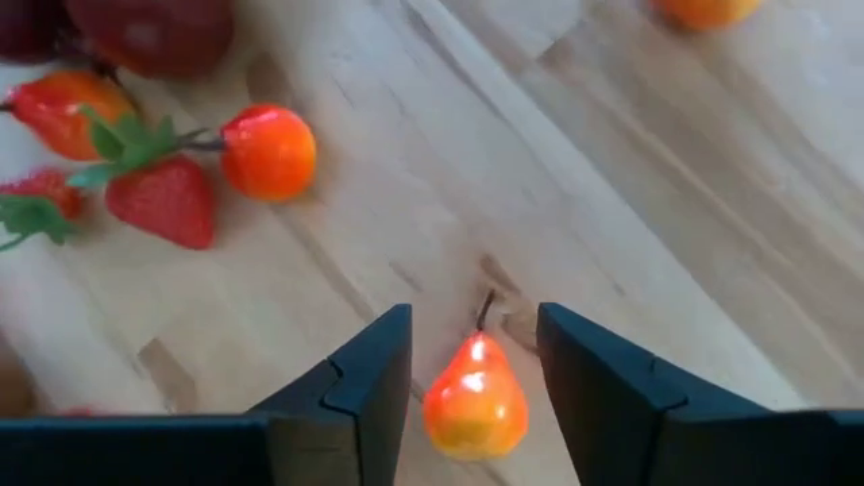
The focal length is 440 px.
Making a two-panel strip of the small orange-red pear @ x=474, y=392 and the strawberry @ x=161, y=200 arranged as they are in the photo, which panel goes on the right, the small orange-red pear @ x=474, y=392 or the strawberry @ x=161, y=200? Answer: the small orange-red pear
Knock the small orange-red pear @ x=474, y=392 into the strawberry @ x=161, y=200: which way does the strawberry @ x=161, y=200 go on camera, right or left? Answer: left
